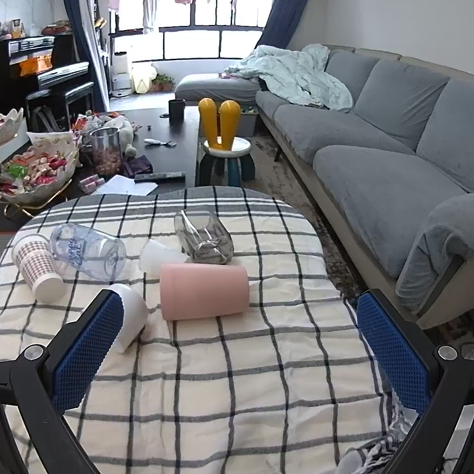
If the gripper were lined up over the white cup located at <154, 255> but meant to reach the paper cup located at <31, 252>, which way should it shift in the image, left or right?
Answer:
Left
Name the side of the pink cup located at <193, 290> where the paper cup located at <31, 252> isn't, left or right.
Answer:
Right
